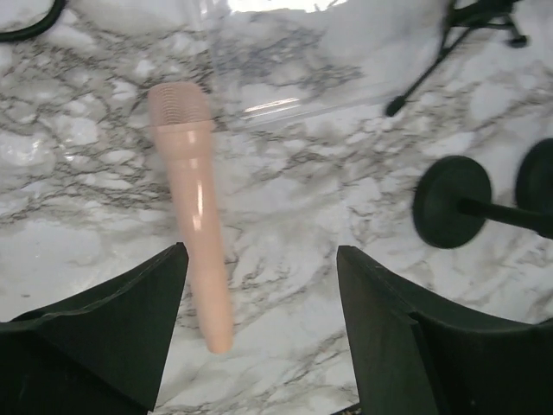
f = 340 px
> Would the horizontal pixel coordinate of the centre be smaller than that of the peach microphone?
No.
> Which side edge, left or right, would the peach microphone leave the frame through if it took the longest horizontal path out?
Right.
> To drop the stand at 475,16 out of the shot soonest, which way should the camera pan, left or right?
Left.
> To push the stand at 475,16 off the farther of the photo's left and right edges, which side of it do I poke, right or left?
Right.
